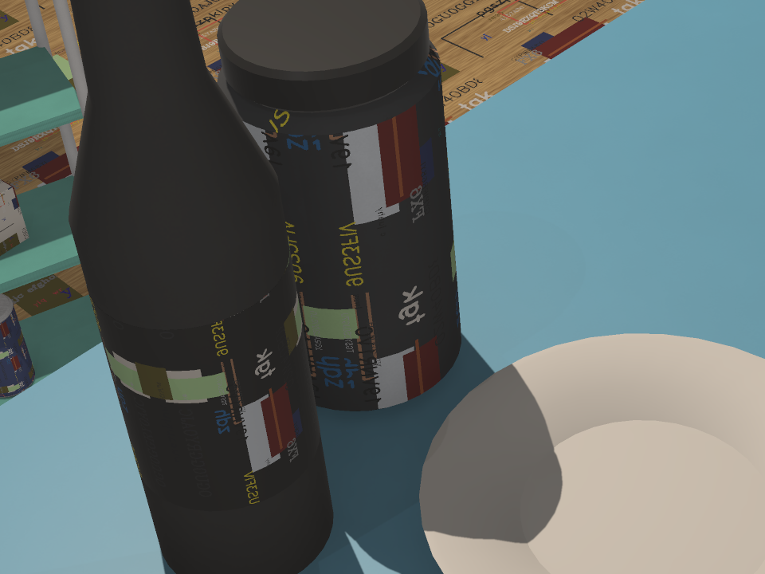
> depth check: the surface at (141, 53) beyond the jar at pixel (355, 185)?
No
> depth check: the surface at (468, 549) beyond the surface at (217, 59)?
No
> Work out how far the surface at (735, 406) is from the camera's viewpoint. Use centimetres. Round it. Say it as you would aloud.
Fifty-three centimetres
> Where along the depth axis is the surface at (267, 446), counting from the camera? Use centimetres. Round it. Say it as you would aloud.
Forty-six centimetres
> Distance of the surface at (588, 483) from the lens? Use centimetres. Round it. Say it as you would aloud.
Fifty-one centimetres
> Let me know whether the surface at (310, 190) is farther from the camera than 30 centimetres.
Yes
